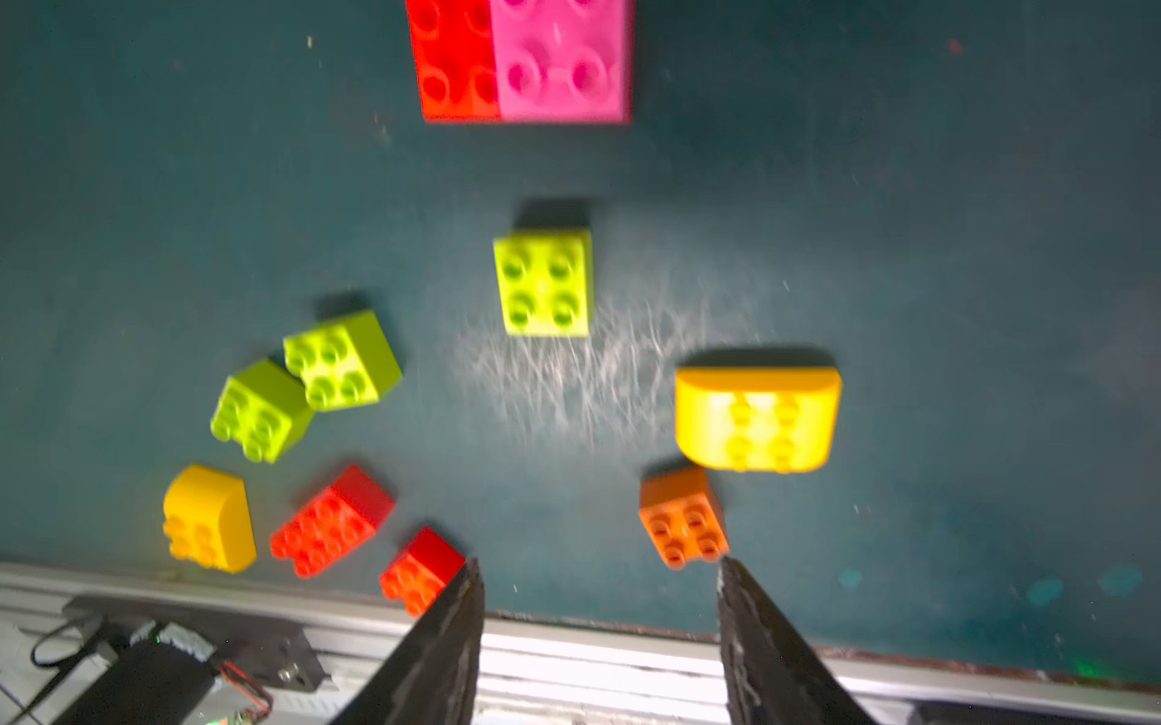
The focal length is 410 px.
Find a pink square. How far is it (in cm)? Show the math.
Pixel: (562, 41)
Opposite edges: (496, 61), (629, 61)
Span in pixels = 629 - 496 = 133 px
Actual span: about 3.3 cm
Depth = focal length * actual span / span in pixels = 410 * 3.3 / 133 = 10.2 cm
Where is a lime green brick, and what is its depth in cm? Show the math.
Pixel: (542, 260)
Opposite edges: (498, 285), (591, 282)
Span in pixels = sqrt((591 - 498)^2 + (285 - 282)^2) = 93 px
Actual span: about 3.3 cm
Depth = focal length * actual span / span in pixels = 410 * 3.3 / 93 = 14.5 cm
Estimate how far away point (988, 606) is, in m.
0.200
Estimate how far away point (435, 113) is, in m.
0.127
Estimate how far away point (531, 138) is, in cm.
14.5
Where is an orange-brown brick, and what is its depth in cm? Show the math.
Pixel: (683, 519)
Opposite edges: (646, 529), (721, 509)
Span in pixels = sqrt((721 - 646)^2 + (529 - 509)^2) = 78 px
Actual span: about 3.4 cm
Depth = focal length * actual span / span in pixels = 410 * 3.4 / 78 = 17.9 cm
